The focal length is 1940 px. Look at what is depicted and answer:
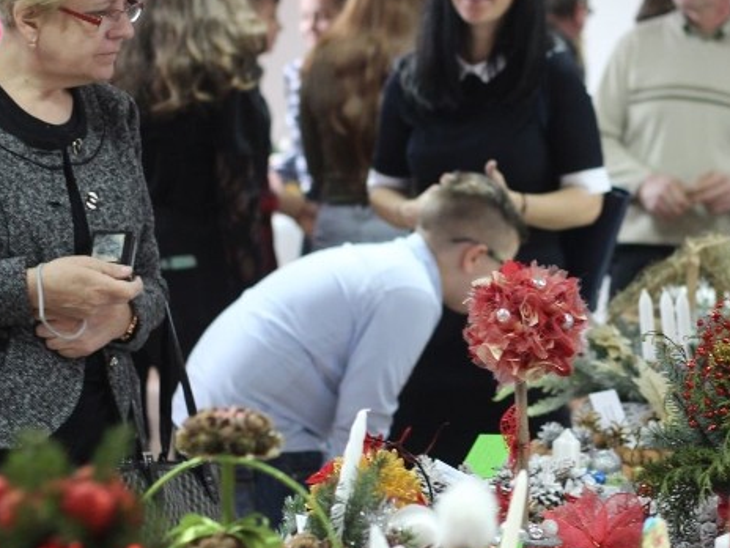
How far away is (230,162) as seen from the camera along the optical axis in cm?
396

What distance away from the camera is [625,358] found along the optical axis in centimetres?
335

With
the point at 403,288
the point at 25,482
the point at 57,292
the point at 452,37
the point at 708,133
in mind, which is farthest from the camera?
the point at 708,133

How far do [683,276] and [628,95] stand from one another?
1.30 meters

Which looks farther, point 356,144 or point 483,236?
point 356,144

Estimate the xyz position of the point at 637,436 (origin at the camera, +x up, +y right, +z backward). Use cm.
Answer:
(-24, 40, -286)

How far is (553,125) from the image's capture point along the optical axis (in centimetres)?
400

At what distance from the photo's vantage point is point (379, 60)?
4680 millimetres

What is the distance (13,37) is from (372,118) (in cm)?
223

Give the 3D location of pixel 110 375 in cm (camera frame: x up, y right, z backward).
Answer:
(-13, -34, -259)

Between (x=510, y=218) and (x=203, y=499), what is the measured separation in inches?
42.7

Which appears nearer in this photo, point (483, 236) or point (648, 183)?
point (483, 236)

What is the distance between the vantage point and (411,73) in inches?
160

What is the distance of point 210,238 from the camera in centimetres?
400

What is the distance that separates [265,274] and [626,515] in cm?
192

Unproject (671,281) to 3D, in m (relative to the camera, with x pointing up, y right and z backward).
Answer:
(-0.01, 0.58, -3.69)

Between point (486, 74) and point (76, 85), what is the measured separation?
154cm

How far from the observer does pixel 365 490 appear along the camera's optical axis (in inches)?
85.6

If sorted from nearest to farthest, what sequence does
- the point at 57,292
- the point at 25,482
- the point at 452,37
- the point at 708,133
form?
the point at 25,482, the point at 57,292, the point at 452,37, the point at 708,133

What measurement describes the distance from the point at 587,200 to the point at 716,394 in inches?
57.7

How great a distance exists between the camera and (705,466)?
2473 mm

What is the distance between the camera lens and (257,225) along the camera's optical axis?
4.03m
